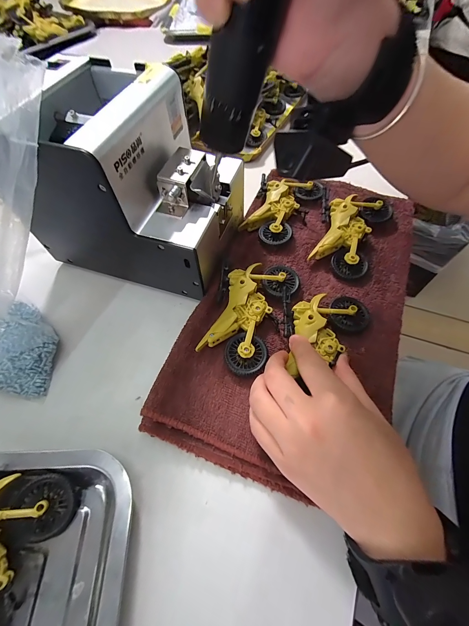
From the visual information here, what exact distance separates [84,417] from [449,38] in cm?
139.1

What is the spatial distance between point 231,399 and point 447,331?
116.0 cm

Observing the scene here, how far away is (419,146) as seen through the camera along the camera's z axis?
0.231 meters

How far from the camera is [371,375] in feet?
0.779

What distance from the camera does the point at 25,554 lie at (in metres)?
0.181

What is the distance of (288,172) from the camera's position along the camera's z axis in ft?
0.627

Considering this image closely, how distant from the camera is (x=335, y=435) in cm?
15.5

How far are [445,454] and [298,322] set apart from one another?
22.5cm

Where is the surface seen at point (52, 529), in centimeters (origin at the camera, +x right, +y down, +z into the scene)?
(-12.2, 14.5, 18.2)

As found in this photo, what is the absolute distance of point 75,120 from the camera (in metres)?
0.214

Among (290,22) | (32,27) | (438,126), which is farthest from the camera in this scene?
(32,27)

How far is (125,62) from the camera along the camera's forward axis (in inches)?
28.38

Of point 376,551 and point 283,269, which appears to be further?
point 283,269

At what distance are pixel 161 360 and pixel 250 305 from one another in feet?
0.317

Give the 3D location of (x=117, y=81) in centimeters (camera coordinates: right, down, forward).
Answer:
(-10.3, -20.4, 23.9)

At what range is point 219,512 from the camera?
7.55 inches

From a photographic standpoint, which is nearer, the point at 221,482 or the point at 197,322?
the point at 221,482

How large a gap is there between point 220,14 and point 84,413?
27.0 centimetres

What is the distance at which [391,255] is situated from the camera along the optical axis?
293mm

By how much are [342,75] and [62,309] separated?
0.987ft

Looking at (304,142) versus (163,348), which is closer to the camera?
(304,142)

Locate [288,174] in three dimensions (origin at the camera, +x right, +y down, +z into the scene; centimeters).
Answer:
(3.8, -9.8, 19.2)

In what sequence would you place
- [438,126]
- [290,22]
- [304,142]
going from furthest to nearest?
[438,126], [304,142], [290,22]
